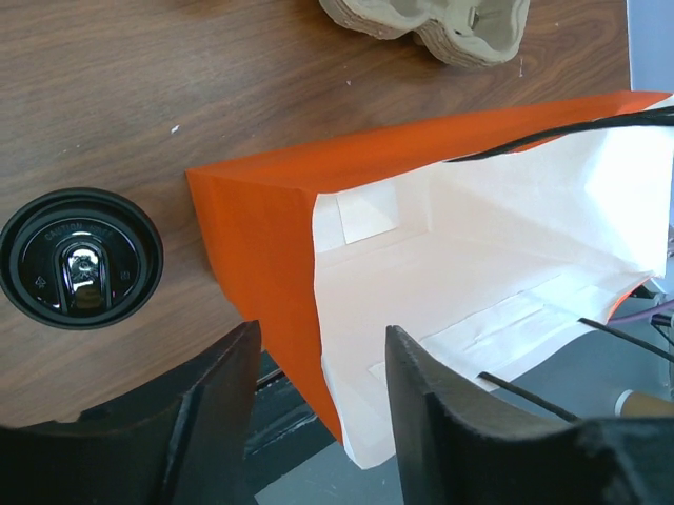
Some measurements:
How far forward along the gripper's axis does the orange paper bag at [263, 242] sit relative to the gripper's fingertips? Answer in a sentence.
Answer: The fingertips would come level with the orange paper bag at [263, 242] after a forward move of 2.1 inches.
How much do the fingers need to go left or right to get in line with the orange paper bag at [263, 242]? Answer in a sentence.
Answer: The TCP must translate sideways to align with the orange paper bag at [263, 242], by 1.1 inches left.
